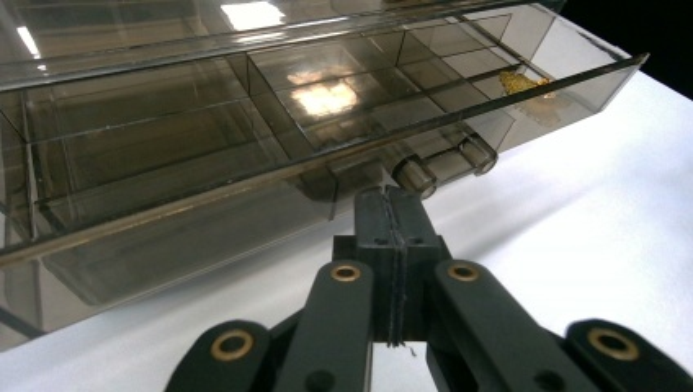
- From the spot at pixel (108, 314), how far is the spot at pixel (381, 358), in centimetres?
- 11.8 cm.
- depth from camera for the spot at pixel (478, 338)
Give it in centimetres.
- 5.5 cm.
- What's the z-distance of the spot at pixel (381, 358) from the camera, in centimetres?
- 15.4 cm.
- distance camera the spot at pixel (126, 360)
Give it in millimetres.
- 139 mm.
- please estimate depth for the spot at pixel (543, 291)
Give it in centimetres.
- 18.6 cm.
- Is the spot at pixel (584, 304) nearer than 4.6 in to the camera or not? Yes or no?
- No.
